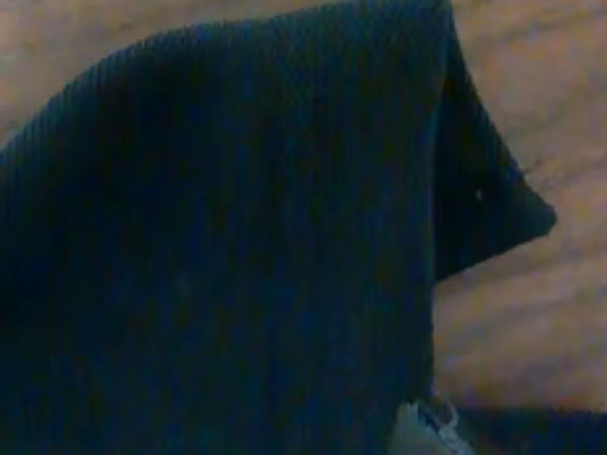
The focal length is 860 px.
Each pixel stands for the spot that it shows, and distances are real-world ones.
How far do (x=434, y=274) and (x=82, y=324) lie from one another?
0.045 meters

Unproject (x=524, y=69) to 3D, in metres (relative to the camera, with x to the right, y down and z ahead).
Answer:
(0.028, -0.021, 0.119)

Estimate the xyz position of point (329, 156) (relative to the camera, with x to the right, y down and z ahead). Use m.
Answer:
(0.003, -0.009, 0.111)

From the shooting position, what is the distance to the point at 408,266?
4.46 inches

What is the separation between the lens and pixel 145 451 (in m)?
0.113

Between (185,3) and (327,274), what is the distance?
41 mm

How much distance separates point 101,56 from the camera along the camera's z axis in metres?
0.115

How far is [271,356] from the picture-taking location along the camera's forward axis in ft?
0.372

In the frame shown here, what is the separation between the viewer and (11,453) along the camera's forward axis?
11.1 centimetres

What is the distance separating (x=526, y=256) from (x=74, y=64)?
0.065m

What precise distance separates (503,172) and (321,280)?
0.026m

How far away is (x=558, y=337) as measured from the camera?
0.119m

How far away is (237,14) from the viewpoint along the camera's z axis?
116 millimetres

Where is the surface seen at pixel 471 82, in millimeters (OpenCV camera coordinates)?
(21, -19, 118)

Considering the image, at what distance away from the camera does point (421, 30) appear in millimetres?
111

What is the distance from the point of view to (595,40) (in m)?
0.119

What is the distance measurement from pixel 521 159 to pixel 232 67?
39 mm

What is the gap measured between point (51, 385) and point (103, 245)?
0.020 metres
